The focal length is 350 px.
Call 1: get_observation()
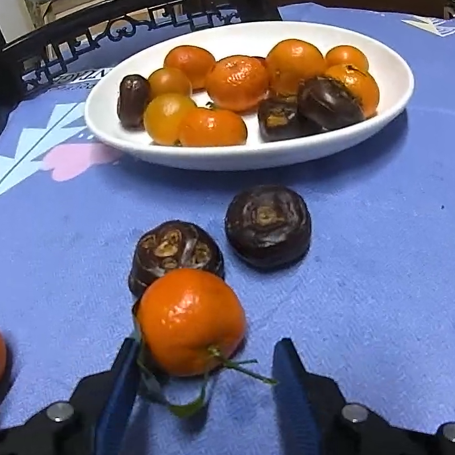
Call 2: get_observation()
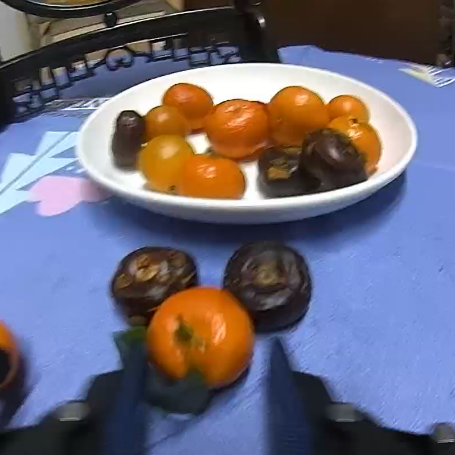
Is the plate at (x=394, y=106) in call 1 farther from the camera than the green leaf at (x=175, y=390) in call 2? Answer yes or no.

yes

